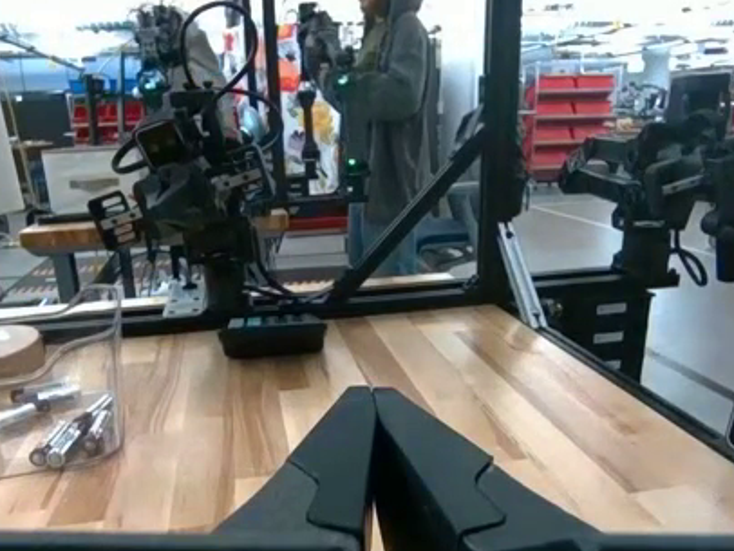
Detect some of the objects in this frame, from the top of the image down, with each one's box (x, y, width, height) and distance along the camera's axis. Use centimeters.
- silver battery: [83, 410, 31, 45]; 50.0 cm
- silver battery: [47, 421, 36, 47]; 47.0 cm

